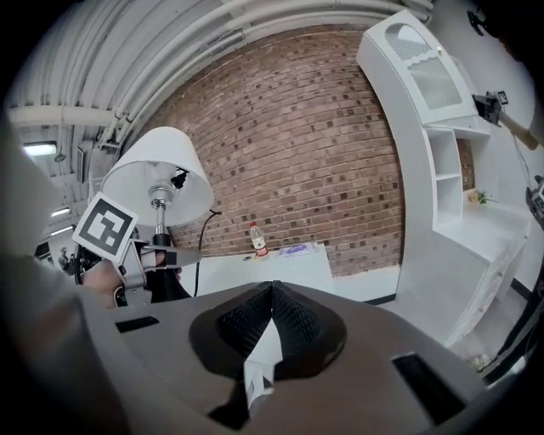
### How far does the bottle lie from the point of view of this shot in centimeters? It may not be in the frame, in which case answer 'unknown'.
66.9 cm.

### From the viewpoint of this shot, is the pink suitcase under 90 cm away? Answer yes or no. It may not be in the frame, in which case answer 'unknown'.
unknown

